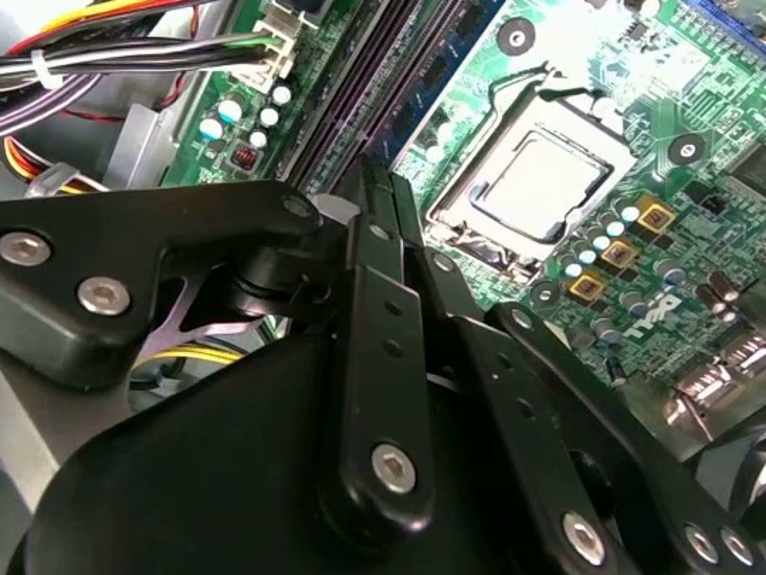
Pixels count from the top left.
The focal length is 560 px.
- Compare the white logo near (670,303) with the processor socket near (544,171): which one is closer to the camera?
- The processor socket is in front.
